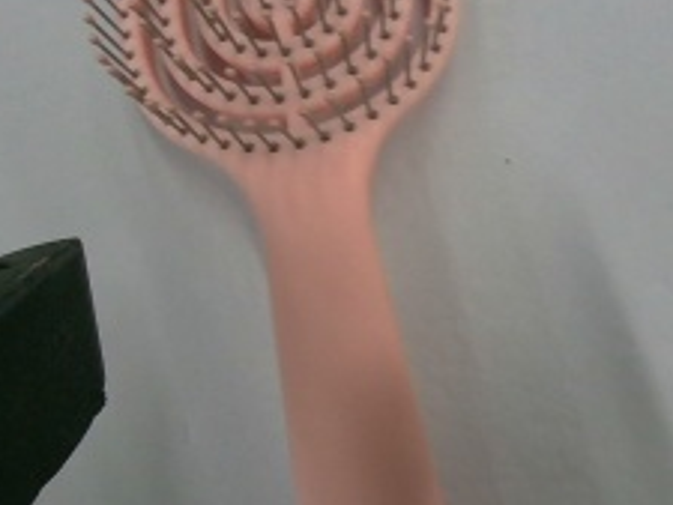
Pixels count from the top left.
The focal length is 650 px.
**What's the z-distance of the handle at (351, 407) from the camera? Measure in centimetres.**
13.2 centimetres

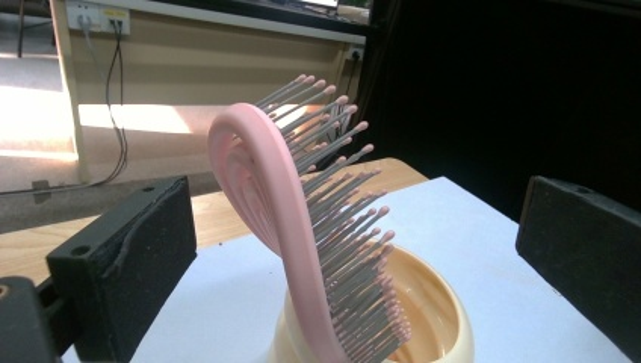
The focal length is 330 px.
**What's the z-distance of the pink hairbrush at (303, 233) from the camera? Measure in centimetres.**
7.2 centimetres

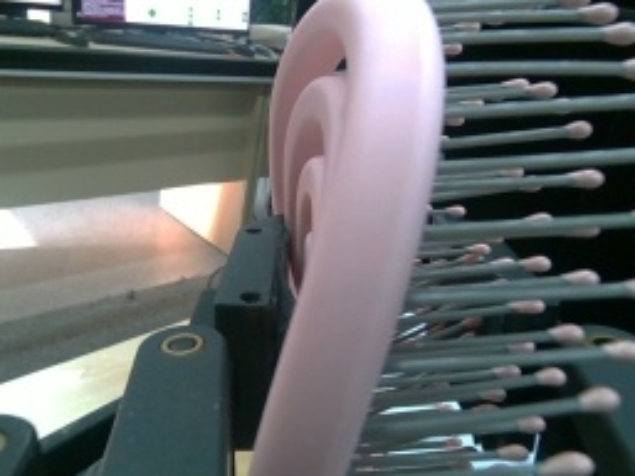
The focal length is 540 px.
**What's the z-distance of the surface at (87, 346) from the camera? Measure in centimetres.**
148.3 centimetres

